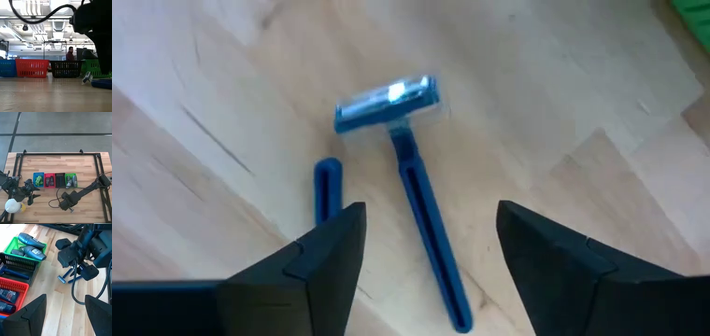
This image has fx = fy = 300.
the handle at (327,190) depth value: 12cm
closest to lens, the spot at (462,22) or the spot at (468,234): the spot at (462,22)
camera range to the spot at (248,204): 12cm
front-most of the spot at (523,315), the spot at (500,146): the spot at (500,146)
